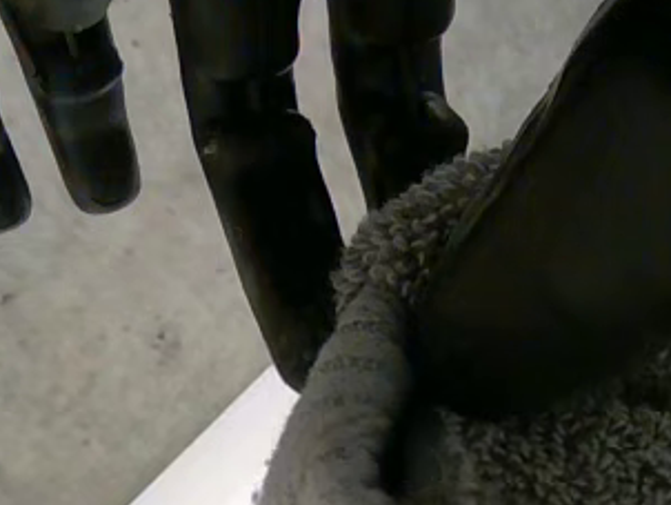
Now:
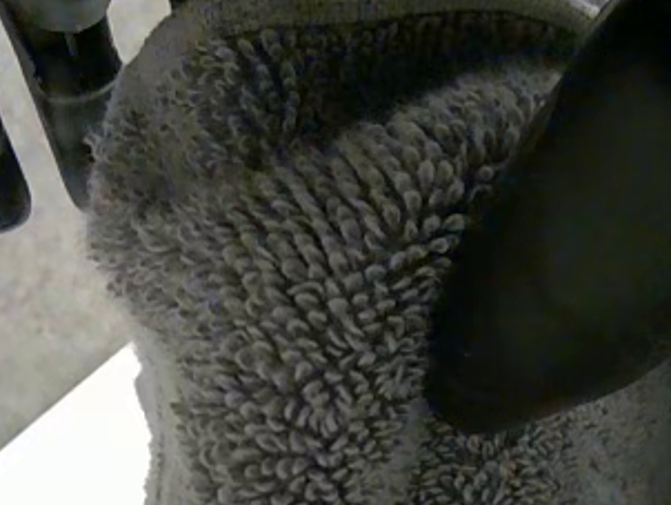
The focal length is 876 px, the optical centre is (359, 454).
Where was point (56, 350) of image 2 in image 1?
[107, 462]
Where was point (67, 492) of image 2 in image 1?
out of view
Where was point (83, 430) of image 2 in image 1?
out of view
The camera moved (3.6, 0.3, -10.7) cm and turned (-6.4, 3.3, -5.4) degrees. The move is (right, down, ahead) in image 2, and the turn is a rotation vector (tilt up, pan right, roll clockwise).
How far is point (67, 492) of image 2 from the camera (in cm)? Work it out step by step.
Match in image 1: out of view, so can't triangulate
Depth: about 57.9 cm
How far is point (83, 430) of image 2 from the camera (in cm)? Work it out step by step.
Match in image 1: out of view, so can't triangulate
Depth: about 65.7 cm
